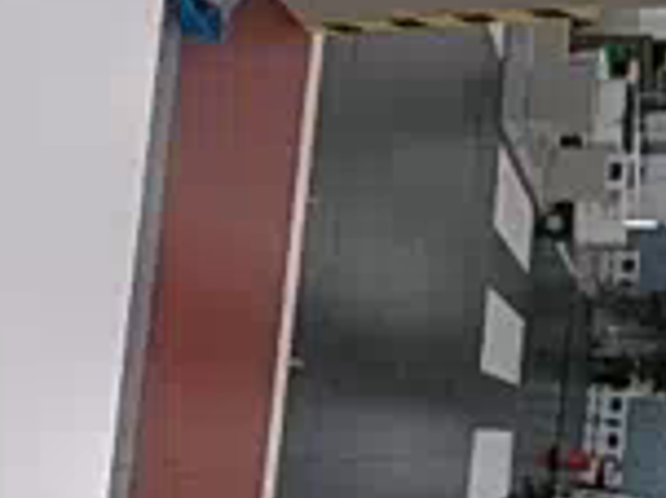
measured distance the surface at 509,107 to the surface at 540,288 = 2.9m
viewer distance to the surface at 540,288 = 9.2m
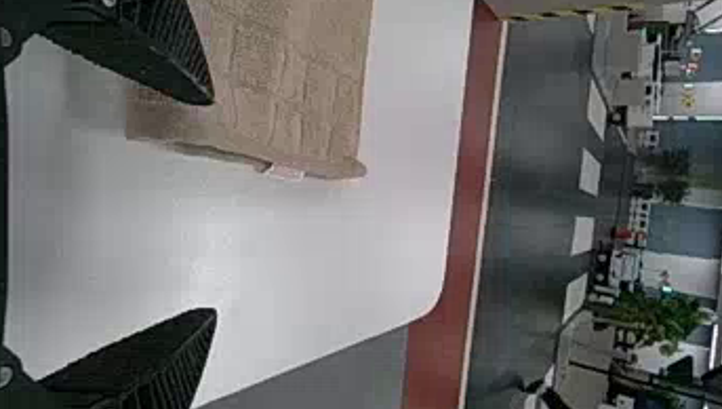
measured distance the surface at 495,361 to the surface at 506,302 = 0.5m
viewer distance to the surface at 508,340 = 3.9m
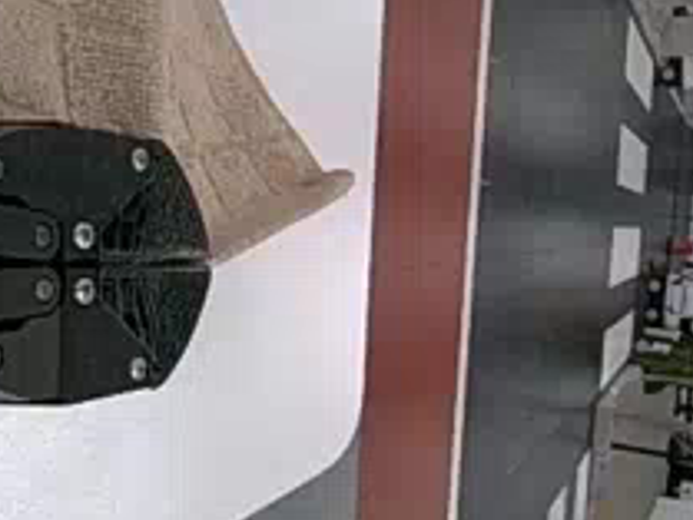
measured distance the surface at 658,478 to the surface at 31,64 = 11.9m
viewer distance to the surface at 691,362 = 7.8m
